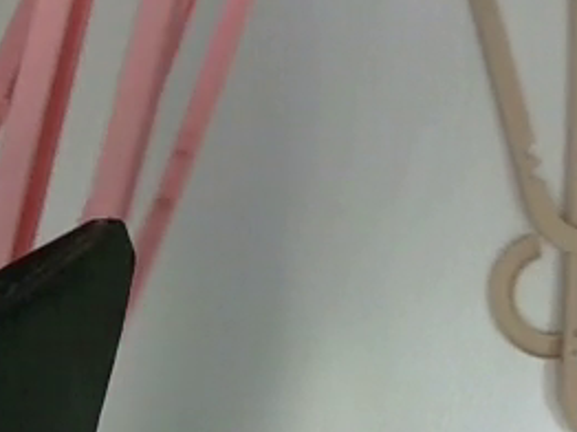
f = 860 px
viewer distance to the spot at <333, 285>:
21.5 inches
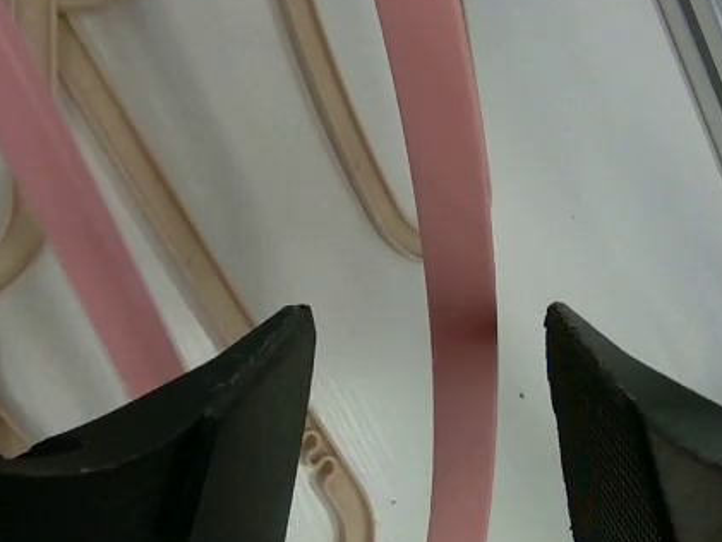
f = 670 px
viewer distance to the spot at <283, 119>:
12.6 inches
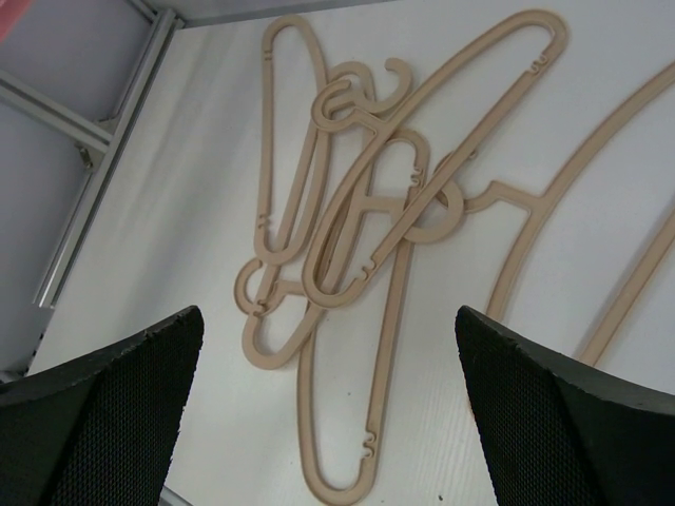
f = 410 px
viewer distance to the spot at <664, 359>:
13.0 inches
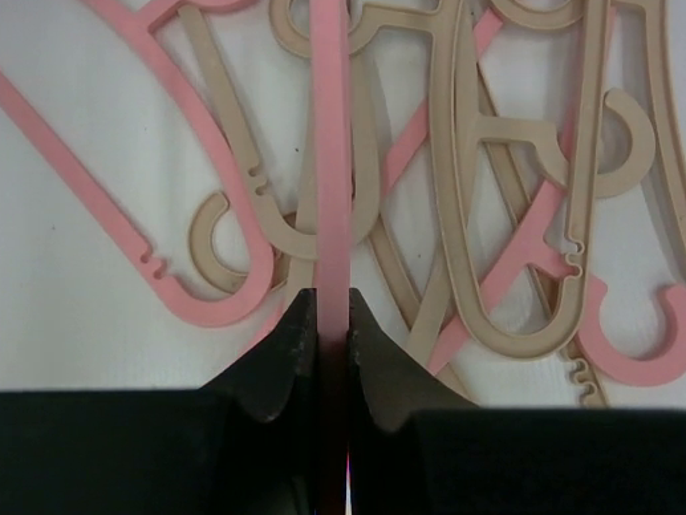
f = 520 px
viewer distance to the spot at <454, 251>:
12.6 inches
